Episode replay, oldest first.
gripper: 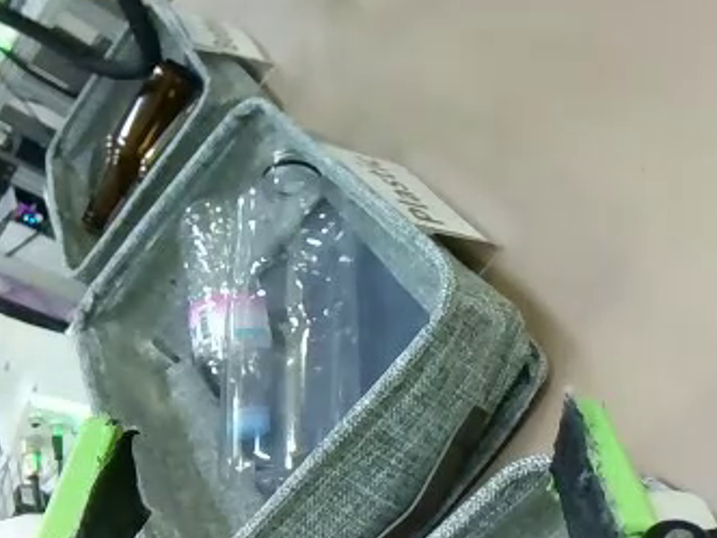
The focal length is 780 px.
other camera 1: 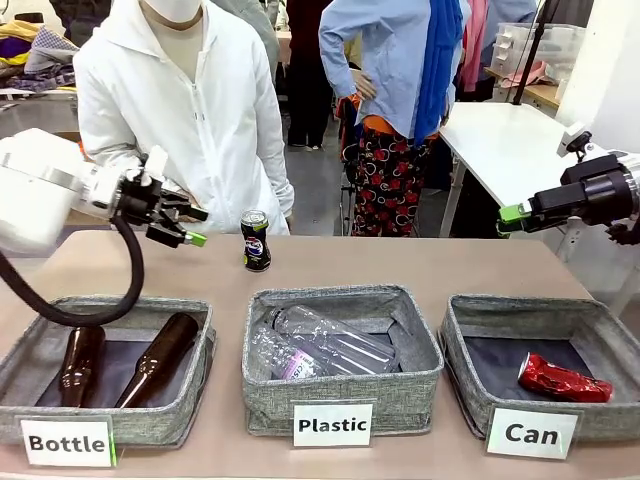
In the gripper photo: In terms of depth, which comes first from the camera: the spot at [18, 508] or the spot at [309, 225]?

spot at [309, 225]

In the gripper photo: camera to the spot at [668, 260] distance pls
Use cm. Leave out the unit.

37.5

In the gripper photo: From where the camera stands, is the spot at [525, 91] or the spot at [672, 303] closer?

spot at [672, 303]

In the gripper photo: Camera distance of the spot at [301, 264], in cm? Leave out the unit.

53.3

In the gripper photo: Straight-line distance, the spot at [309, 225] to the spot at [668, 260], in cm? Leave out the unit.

25.7

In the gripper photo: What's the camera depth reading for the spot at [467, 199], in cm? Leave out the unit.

48.5

